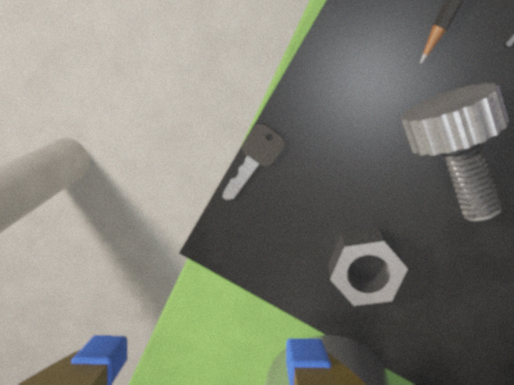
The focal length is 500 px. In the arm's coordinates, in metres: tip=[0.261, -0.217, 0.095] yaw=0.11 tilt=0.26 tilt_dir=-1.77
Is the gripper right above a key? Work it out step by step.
Key: pixel (255, 154)
Spot straight below the gripper: (257, 172)
Error right in the image ≈ -0.001 m
Error up in the image ≈ 0.012 m
Image right, in the arm's axes = (cos(yaw), sin(yaw)) = (cos(0.11), sin(0.11)) = (0.994, 0.110)
Image up, in the arm's axes = (-sin(yaw), cos(yaw)) = (-0.110, 0.994)
Move = error right × image right + error up × image up = -0.001 × (0.994, 0.110) + 0.012 × (-0.110, 0.994) = (-0.002, 0.012) m
New position = tip + move = (0.261, -0.217) + (-0.002, 0.012) = (0.259, -0.205) m
Distance to move = √((-0.002)² + 0.012²) = 0.012 m
Lined up (within 0.02 m)? 0.012 < 0.02, so yes
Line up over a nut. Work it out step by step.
Nut: pixel (371, 284)
Spot straight below the gripper: (257, 172)
Error right in the image ≈ 0.071 m
Error up in the image ≈ -0.065 m
Image right, in the arm's axes = (cos(yaw), sin(yaw)) = (cos(0.11), sin(0.11)) = (0.994, 0.110)
Image up, in the arm's axes = (-sin(yaw), cos(yaw)) = (-0.110, 0.994)
Move = error right × image right + error up × image up = 0.071 × (0.994, 0.110) + (-0.065) × (-0.110, 0.994) = (0.078, -0.057) m
New position = tip + move = (0.261, -0.217) + (0.078, -0.057) = (0.339, -0.274) m
Distance to move = √(0.078² + (-0.057)²) = 0.097 m
Already lined up (within 0.02 m)? 0.097 ≥ 0.02, so no
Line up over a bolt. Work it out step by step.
Bolt: pixel (457, 130)
Spot straight below the gripper: (257, 172)
Error right in the image ≈ 0.097 m
Error up in the image ≈ 0.038 m
Image right, in the arm's axes = (cos(yaw), sin(yaw)) = (cos(0.11), sin(0.11)) = (0.994, 0.110)
Image up, in the arm's axes = (-sin(yaw), cos(yaw)) = (-0.110, 0.994)
Move = error right × image right + error up × image up = 0.097 × (0.994, 0.110) + 0.038 × (-0.110, 0.994) = (0.092, 0.048) m
New position = tip + move = (0.261, -0.217) + (0.092, 0.048) = (0.353, -0.169) m
Distance to move = √(0.092² + 0.048²) = 0.104 m
Already lined up (within 0.02 m)? 0.104 ≥ 0.02, so no
